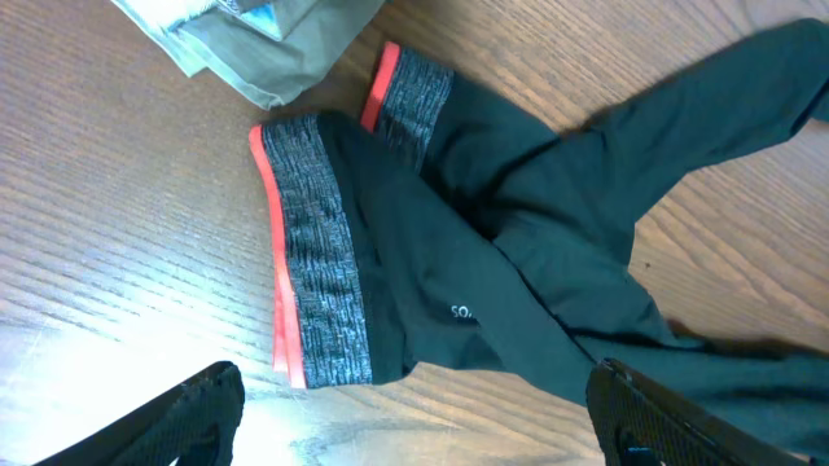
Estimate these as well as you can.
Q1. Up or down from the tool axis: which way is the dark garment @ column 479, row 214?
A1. Down

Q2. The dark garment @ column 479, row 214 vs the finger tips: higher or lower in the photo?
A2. Higher

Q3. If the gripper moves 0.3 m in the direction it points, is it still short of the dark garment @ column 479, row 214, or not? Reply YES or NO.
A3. NO

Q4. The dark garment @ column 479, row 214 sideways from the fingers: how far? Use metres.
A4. Right: 0.040 m

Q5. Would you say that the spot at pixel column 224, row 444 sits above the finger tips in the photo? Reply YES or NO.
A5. NO

